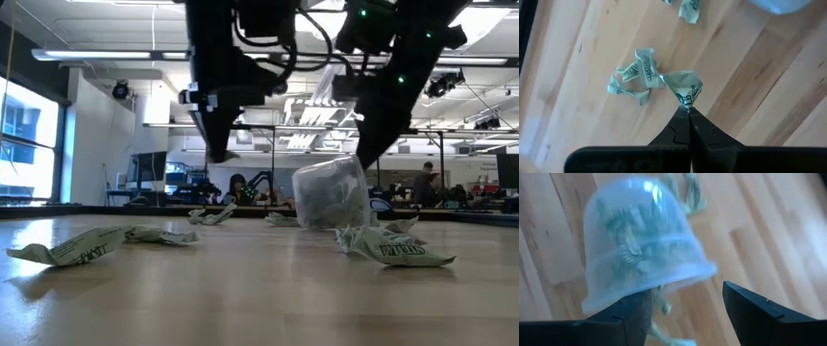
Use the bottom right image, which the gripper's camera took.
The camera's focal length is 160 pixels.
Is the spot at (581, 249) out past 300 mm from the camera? No
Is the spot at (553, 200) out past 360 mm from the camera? No
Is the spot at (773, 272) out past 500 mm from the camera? No
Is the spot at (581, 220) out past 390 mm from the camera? No
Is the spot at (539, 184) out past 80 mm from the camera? Yes
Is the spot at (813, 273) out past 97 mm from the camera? Yes
